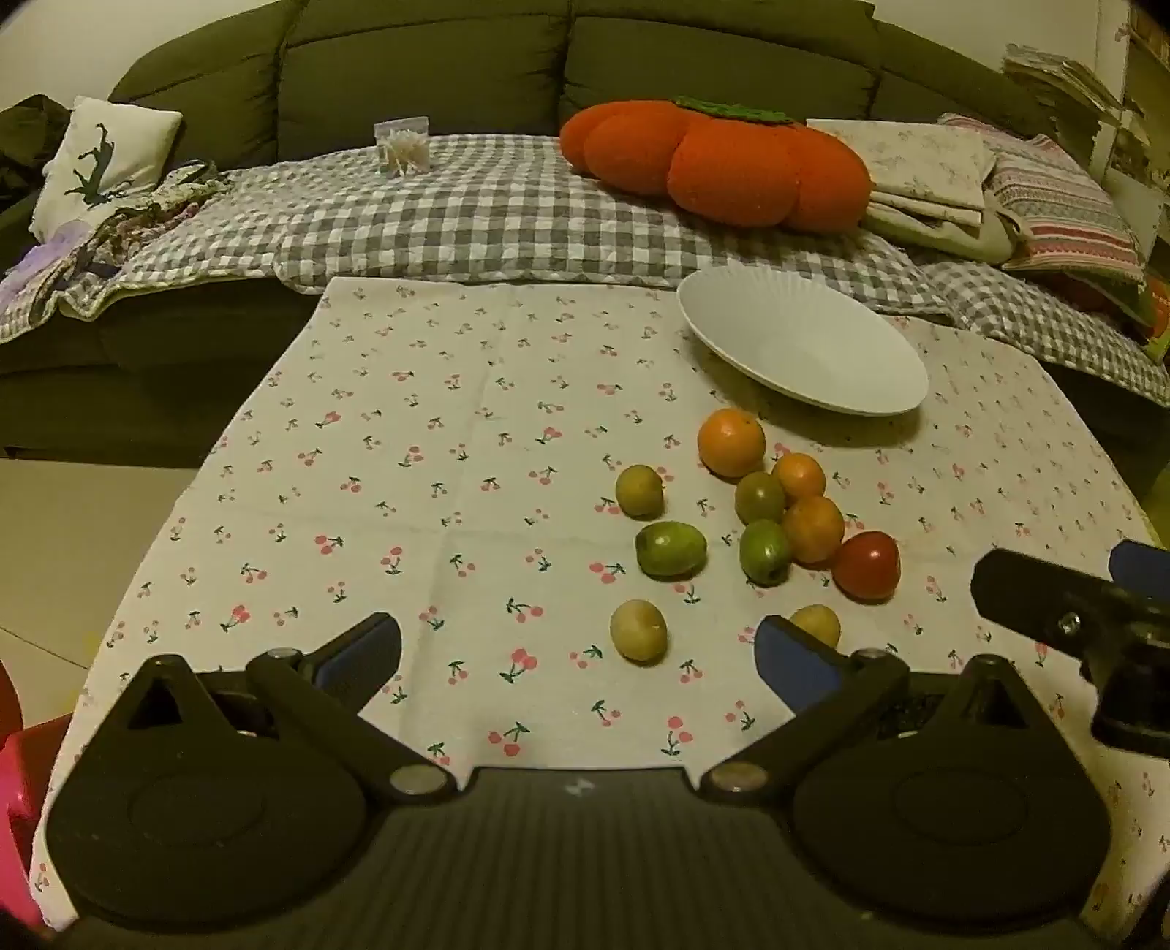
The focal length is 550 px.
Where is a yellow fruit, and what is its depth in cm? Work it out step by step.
Position in the image: (733, 440)
Edges: (731, 408), (731, 478)
Apparent size = 478 - 408 = 70 px
Physical size ≈ 4.0 cm
Depth = focal length × physical size / apparent size = 550 × 4.0 / 70 = 31.4 cm
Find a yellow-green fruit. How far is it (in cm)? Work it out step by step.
Position in the image: (640, 486)
Edges: (639, 465), (639, 517)
Apparent size = 517 - 465 = 52 px
Physical size ≈ 2.8 cm
Depth = focal length × physical size / apparent size = 550 × 2.8 / 52 = 29.6 cm
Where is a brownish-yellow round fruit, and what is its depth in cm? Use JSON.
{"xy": [814, 525], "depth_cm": 25.8}
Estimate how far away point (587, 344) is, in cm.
40.8
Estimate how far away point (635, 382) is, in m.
0.38
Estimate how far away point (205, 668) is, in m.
0.21
